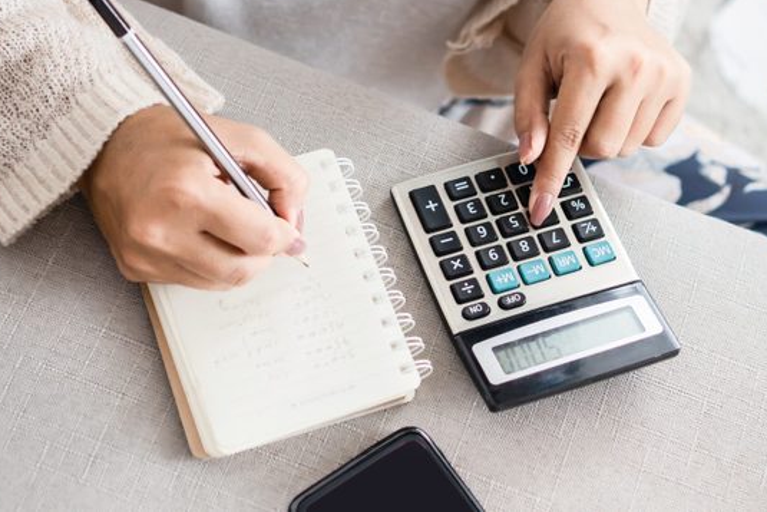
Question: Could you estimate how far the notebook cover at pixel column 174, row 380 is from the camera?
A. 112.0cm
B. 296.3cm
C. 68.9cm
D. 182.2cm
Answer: C. 68.9cm

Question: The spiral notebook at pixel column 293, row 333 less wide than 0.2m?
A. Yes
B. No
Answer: A. Yes

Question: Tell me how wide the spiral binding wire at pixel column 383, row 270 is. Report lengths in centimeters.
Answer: 1.3cm

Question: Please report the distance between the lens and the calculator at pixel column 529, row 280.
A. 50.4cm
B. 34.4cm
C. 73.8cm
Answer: C. 73.8cm

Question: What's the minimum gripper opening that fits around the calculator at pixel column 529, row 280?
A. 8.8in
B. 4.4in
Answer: B. 4.4in

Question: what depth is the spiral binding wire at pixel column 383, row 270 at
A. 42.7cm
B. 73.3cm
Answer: B. 73.3cm

